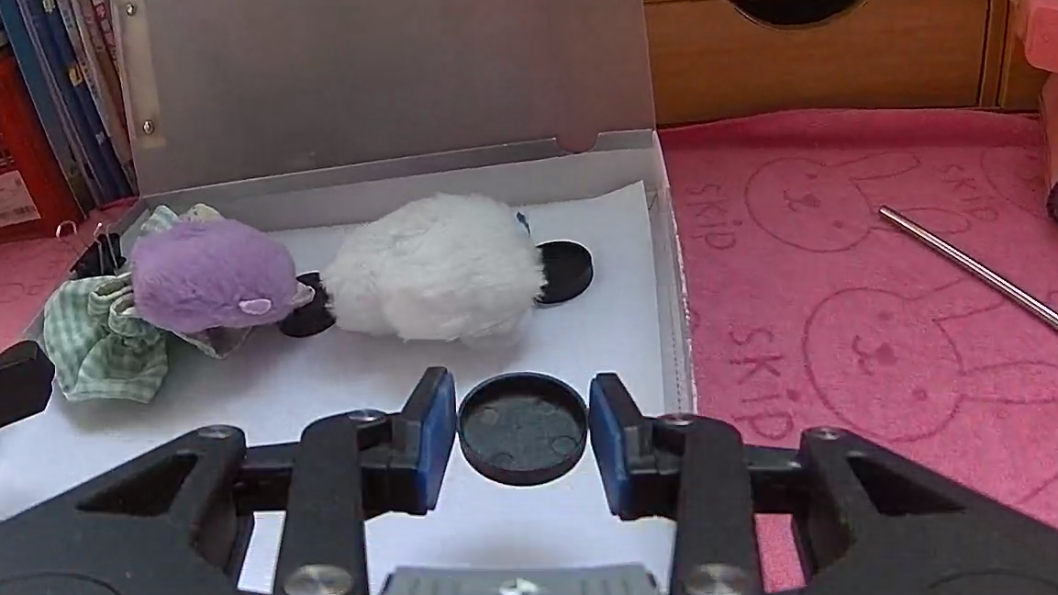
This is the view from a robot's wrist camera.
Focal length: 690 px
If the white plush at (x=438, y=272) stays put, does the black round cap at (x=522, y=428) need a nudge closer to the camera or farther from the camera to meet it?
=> farther
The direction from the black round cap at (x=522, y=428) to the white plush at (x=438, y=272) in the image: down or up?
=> up
